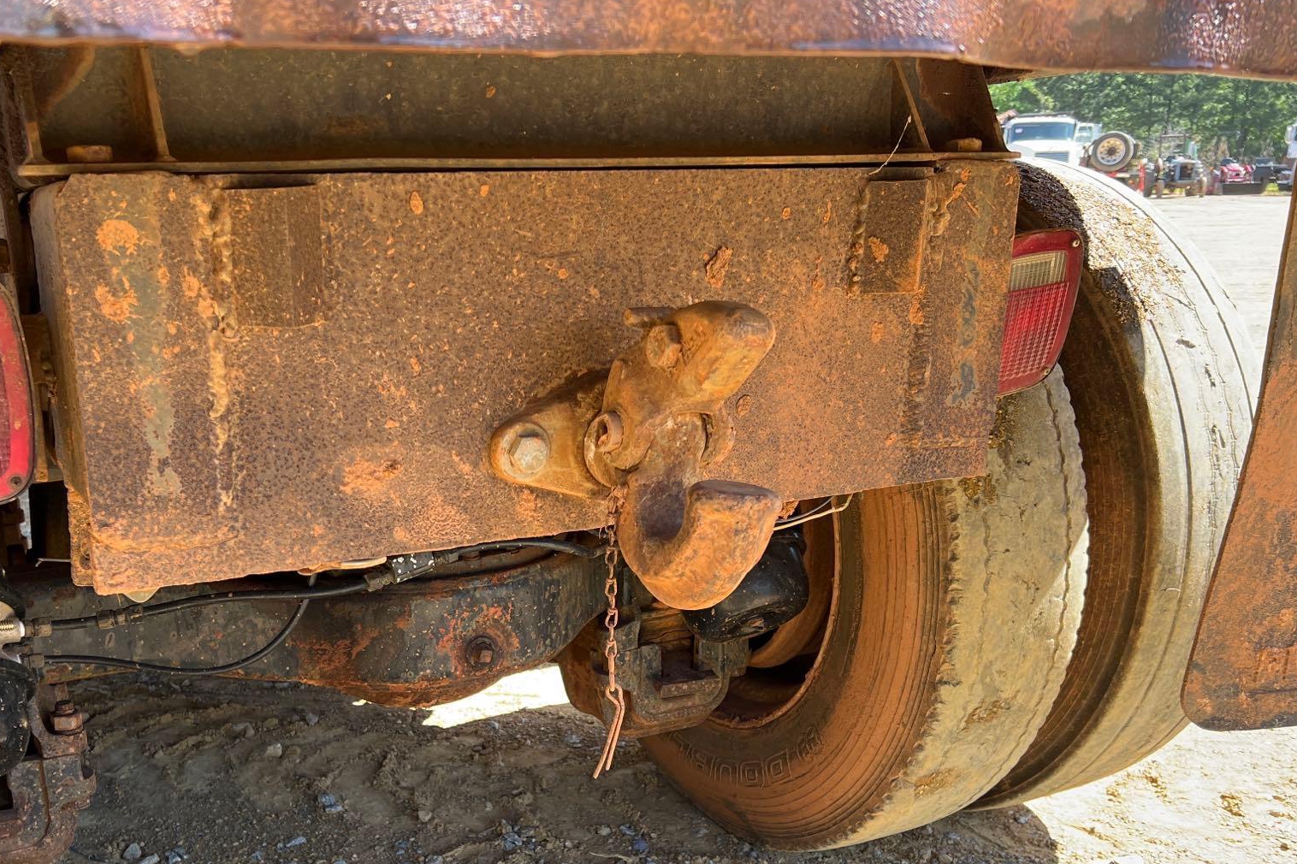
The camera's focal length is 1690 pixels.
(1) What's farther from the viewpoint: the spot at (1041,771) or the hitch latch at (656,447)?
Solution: The spot at (1041,771) is farther.
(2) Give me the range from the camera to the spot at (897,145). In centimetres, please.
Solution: It's about 139.1 centimetres away.
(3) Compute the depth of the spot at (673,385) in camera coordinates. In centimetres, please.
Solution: It's about 128.3 centimetres away.
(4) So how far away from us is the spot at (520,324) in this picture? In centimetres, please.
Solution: Approximately 132.4 centimetres.
